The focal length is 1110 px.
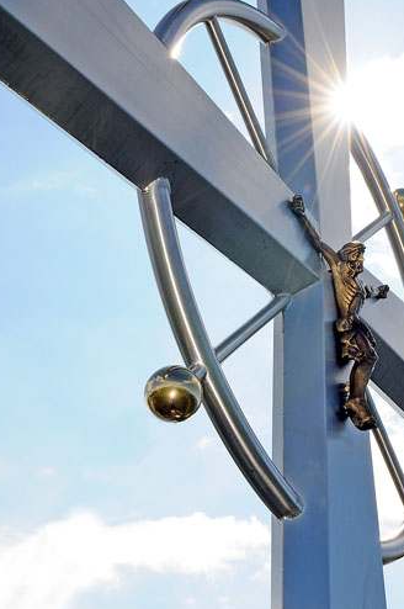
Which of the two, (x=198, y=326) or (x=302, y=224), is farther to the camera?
(x=302, y=224)

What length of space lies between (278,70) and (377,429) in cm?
97

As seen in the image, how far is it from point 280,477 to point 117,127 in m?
0.74

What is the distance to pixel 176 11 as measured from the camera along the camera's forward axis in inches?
98.1

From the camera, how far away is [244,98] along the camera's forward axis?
2.80m

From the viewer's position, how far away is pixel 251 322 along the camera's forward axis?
7.80 feet

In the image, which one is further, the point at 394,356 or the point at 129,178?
the point at 394,356

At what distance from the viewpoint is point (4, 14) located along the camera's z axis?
1.90 m

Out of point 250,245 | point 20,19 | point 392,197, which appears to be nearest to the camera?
point 20,19

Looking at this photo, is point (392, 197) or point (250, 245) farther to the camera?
point (392, 197)

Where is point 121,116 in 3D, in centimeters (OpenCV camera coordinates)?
(-15, -36, 214)

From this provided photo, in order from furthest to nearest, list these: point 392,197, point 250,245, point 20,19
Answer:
point 392,197 → point 250,245 → point 20,19

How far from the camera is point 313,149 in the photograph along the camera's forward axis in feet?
9.39

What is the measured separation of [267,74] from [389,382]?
0.87 meters

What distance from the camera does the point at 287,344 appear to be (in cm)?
250

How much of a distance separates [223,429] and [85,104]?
26.0 inches

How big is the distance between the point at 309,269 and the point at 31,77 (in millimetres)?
843

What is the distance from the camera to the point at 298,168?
9.22 ft

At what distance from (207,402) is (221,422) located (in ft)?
0.15

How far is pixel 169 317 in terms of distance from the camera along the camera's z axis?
2085mm

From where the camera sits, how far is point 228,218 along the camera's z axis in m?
2.42

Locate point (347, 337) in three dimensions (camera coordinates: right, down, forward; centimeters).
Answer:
(32, 7, 245)

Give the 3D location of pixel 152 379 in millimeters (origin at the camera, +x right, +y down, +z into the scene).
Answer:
(-87, 130, 1934)
